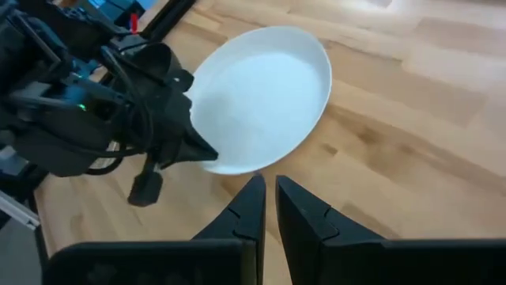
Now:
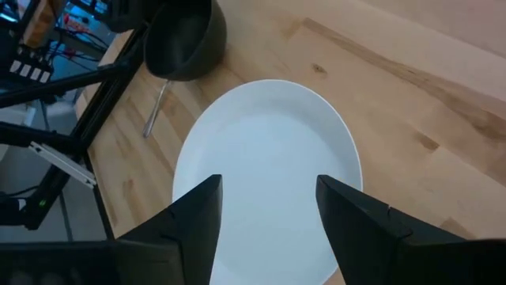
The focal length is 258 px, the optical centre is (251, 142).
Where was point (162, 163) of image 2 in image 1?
[119, 195]
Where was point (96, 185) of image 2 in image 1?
[38, 226]
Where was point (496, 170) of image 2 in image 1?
[372, 163]
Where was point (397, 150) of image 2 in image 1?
[311, 157]
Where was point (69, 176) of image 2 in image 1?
[5, 222]
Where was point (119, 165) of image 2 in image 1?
[70, 201]
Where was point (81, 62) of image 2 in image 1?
hidden
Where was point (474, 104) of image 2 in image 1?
[356, 121]
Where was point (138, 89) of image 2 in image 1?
hidden
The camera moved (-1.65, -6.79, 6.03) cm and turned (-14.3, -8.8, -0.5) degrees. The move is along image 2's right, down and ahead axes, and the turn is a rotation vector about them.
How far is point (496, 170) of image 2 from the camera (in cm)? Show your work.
In image 1: (372, 163)
Lens distortion: small
Corrected for the turn = (372, 163) rotated by (14.3, 8.8, 0.5) degrees = (426, 98)
Shift in y = 98 - 170 = -72 px
Pixels from centre = 98 - 142 = -44 px
Depth = (focal length * move down - pixels from centre * move ahead) / shift = (258 * (-6.79) - (-44) * 6.03) / (-72) = (-1751.82 - (-265.32)) / (-72) = -1486.5 / (-72) = 20.6 cm
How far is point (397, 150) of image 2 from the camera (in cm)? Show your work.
In image 1: (311, 157)
Lens distortion: small
Corrected for the turn = (311, 157) rotated by (14.3, 8.8, 0.5) degrees = (356, 92)
Shift in y = 92 - 150 = -58 px
Pixels from centre = 92 - 142 = -50 px
Depth = (focal length * move down - pixels from centre * move ahead) / shift = (258 * (-6.79) - (-50) * 6.03) / (-58) = (-1751.82 - (-301.5)) / (-58) = -1450.32 / (-58) = 25.0 cm
